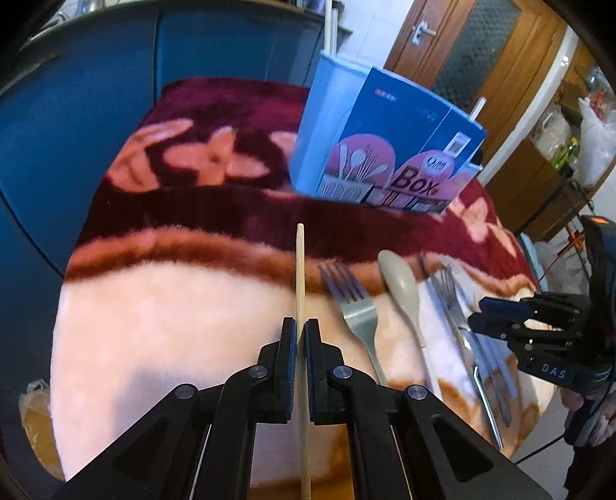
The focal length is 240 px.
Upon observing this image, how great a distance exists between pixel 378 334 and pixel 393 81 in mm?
160

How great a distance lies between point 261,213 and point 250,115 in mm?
170

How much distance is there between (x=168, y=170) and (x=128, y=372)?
172mm

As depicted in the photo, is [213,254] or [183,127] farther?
[183,127]

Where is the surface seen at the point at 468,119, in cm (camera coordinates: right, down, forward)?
(12.5, -10.9, 12.2)

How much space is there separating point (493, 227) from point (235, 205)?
1.164ft

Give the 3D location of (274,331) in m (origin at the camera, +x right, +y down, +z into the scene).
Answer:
(-0.015, 0.038, 0.126)

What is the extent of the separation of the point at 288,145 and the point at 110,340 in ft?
0.754

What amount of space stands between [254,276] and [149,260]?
0.069 meters

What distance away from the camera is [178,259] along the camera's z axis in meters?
0.132

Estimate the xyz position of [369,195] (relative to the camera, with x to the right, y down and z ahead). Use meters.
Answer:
(0.058, -0.059, 0.194)

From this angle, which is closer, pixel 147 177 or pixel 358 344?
pixel 358 344

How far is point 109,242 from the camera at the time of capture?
0.405 ft

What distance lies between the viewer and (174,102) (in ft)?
0.771

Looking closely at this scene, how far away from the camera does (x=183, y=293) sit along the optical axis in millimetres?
123

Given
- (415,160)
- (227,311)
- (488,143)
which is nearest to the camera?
(227,311)

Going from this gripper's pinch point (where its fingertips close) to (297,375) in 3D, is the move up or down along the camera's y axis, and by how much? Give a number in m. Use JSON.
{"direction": "down", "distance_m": 0.025}

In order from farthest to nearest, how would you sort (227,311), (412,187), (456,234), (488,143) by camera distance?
(488,143) > (456,234) > (412,187) > (227,311)

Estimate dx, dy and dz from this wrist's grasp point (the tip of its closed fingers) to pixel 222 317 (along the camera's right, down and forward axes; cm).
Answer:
(-4.3, -0.5, -0.8)

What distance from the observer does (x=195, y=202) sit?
0.158 m

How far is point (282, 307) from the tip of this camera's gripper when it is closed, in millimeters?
15

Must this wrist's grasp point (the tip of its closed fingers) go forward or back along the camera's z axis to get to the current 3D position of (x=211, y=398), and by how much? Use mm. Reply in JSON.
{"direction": "back", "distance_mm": 65}

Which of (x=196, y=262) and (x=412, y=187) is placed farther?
(x=412, y=187)

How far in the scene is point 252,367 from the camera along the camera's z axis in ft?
0.259

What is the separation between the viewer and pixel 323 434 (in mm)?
102

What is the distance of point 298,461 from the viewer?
3.58 inches

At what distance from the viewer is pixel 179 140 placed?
193 mm
